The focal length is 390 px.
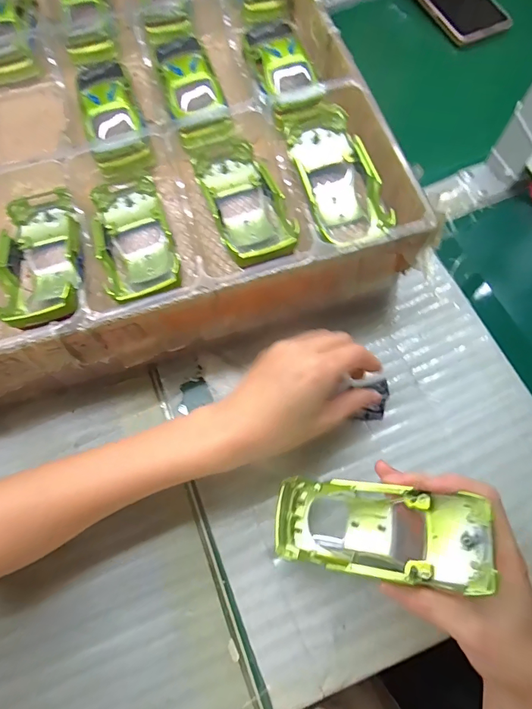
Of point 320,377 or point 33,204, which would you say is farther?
point 33,204

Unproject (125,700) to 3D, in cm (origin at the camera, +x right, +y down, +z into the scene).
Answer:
(-9.5, 23.4, 26.3)

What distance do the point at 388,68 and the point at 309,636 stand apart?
0.693 meters

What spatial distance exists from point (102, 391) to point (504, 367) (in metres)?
0.341

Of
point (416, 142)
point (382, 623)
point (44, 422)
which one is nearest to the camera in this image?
point (382, 623)

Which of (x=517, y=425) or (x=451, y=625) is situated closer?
(x=451, y=625)

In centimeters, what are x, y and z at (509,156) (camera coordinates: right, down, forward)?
(22.8, -18.6, 36.4)

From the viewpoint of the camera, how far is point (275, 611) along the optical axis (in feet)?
0.897

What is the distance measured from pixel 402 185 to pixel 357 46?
42.0cm

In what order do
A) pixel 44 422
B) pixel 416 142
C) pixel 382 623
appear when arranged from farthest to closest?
1. pixel 416 142
2. pixel 44 422
3. pixel 382 623

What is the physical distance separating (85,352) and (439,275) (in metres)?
0.304

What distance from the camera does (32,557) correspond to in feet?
0.847

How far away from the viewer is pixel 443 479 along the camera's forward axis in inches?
9.16

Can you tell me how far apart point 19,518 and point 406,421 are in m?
0.280

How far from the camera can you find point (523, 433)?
1.013 feet

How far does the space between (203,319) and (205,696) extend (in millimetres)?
256

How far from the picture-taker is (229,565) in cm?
28.7

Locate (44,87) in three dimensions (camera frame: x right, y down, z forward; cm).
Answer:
(-22.2, -26.8, 39.0)

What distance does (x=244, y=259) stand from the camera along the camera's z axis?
26.2cm

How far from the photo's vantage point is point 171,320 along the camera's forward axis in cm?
26.7

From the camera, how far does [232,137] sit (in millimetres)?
342

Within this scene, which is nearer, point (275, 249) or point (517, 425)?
point (275, 249)

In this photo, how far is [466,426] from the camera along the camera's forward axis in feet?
1.016
